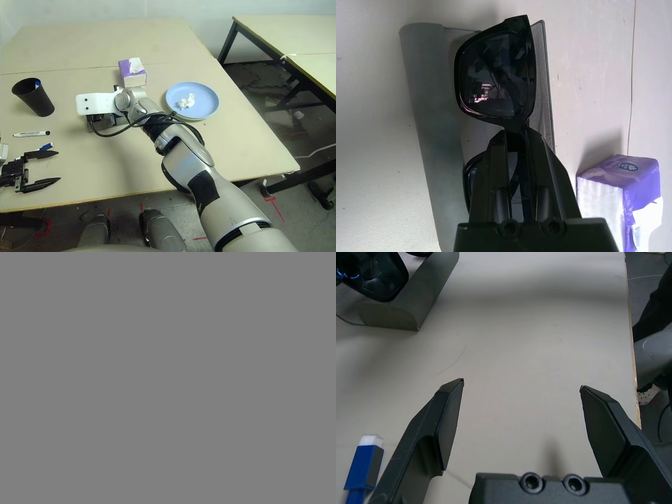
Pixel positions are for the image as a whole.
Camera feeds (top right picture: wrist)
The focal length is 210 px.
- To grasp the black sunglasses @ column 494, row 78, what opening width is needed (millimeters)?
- 48 millimetres
